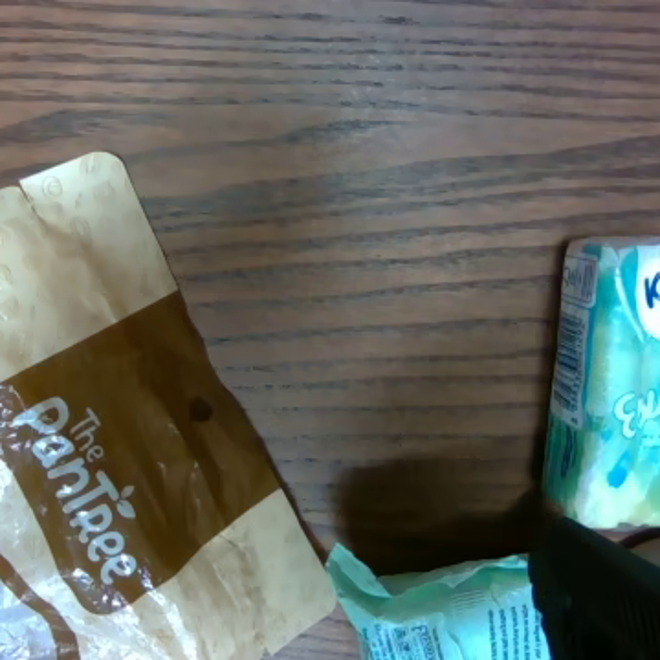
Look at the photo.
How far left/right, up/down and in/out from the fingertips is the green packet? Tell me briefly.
Roughly 5.5 cm right, 6.2 cm down and 3.9 cm forward.
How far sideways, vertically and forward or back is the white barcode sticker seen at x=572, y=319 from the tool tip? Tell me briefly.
Estimate: 8.6 cm right, 0.8 cm up and 7.2 cm forward.
